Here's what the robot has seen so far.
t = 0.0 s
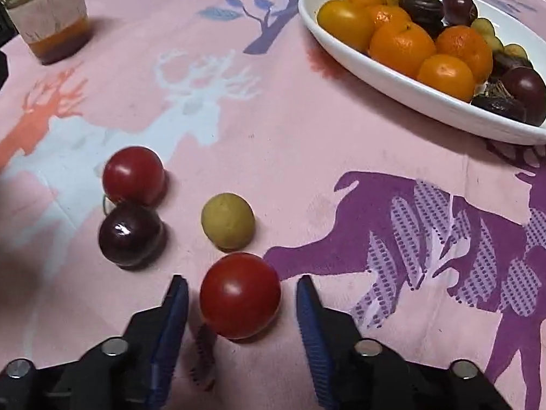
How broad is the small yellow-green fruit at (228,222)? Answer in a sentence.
The physical width of the small yellow-green fruit at (228,222) comes out to 0.025 meters.
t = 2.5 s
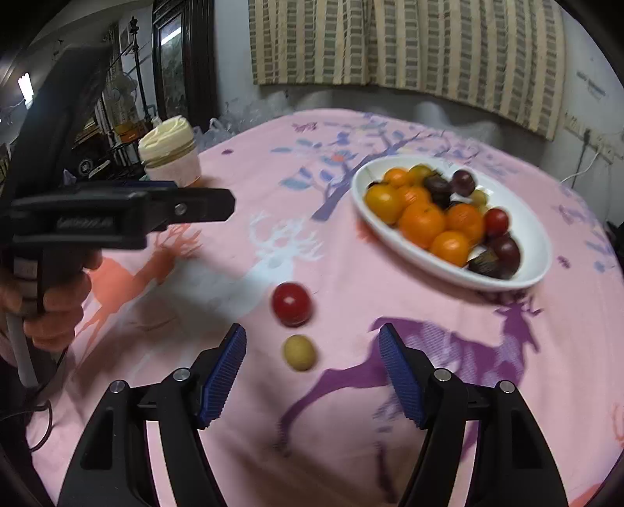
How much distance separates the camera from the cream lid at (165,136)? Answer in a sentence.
The image puts the cream lid at (165,136) at a depth of 0.224 meters.
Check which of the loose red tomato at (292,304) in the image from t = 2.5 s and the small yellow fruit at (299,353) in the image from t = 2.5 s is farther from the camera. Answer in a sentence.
Of the loose red tomato at (292,304) in the image from t = 2.5 s and the small yellow fruit at (299,353) in the image from t = 2.5 s, the more distant from the viewpoint is the loose red tomato.
